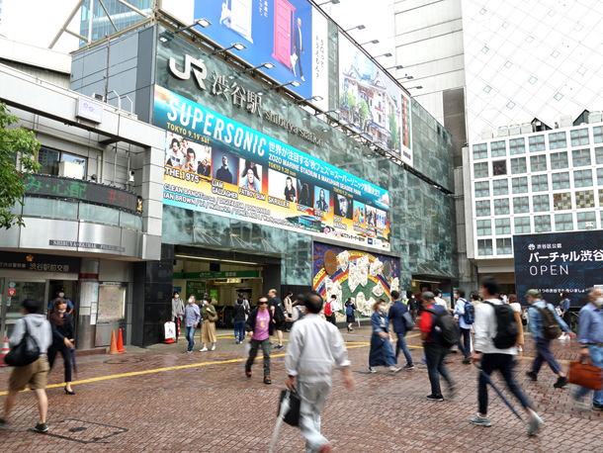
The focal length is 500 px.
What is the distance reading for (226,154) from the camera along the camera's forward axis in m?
20.6

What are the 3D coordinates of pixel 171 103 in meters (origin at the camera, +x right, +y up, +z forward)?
(-4.79, 4.53, 18.45)

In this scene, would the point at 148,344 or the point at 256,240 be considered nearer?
the point at 148,344

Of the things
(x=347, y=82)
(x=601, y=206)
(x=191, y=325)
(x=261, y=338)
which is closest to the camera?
(x=261, y=338)

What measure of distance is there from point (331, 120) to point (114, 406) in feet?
77.9

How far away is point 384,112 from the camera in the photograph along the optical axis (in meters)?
34.9

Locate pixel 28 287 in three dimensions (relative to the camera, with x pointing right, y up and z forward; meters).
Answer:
(-7.59, -1.69, 13.91)

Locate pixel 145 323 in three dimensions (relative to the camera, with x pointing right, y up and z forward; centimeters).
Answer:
(-503, -315, 1619)

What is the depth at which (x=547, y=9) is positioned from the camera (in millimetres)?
51906

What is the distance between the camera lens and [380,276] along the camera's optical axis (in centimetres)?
3125

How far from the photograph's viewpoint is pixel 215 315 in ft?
49.5

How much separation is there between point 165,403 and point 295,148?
18.5 meters

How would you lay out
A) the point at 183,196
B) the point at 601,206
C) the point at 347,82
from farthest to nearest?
the point at 601,206 > the point at 347,82 > the point at 183,196

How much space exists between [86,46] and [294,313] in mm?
15594

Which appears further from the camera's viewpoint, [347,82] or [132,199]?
[347,82]

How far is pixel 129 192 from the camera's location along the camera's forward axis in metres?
15.8

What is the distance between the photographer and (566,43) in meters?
50.7

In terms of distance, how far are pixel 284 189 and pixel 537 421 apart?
1883 centimetres

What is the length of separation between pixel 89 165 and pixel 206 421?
12.0 meters

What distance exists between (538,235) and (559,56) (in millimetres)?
37077

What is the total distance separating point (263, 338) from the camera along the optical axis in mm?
9844

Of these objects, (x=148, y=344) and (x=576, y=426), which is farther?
(x=148, y=344)

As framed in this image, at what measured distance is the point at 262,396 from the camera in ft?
26.8
